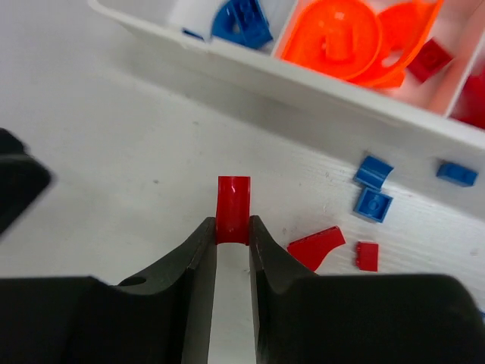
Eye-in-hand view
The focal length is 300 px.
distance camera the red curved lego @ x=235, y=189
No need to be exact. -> 0.14 m.
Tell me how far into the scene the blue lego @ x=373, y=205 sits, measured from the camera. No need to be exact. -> 0.17 m.
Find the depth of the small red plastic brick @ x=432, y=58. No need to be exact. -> 0.16 m.
